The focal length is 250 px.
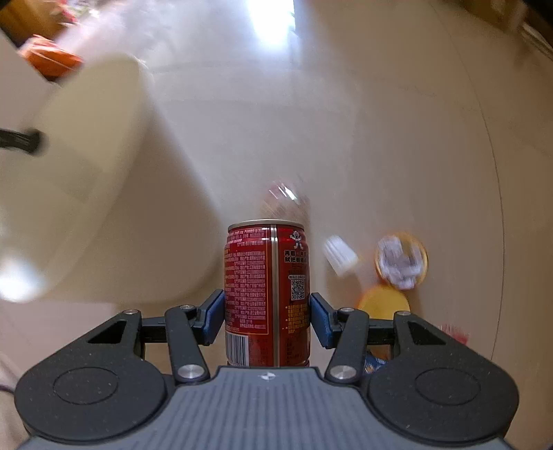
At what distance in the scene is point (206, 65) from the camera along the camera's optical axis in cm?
52.1

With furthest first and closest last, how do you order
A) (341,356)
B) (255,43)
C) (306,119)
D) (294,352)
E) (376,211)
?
1. (255,43)
2. (306,119)
3. (376,211)
4. (294,352)
5. (341,356)

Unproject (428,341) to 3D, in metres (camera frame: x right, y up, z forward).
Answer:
(0.055, -0.036, 0.070)

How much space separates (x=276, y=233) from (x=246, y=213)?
0.28m

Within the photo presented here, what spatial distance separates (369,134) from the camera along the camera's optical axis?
16.07 inches

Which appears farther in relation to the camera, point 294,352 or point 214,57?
point 214,57

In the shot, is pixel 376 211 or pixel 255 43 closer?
pixel 376 211

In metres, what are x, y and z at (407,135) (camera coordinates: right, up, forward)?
(0.257, 0.184, 0.399)

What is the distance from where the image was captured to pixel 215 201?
407mm

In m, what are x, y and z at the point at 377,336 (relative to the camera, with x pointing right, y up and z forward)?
(0.041, -0.038, 0.084)

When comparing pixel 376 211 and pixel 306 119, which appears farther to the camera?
pixel 306 119

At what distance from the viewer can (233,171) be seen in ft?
1.37

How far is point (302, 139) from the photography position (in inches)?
16.56

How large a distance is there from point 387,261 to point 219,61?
0.58 m

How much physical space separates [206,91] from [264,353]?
549 millimetres

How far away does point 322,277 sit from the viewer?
0.35 metres

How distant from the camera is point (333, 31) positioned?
1.692 feet

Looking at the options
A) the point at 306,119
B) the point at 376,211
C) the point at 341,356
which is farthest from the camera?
the point at 306,119

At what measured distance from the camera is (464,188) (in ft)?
1.17

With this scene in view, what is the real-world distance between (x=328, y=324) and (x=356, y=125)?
1.371 ft

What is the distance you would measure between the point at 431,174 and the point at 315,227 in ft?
0.77

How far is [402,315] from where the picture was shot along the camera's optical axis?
84 millimetres

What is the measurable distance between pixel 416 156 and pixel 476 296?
10.27 inches
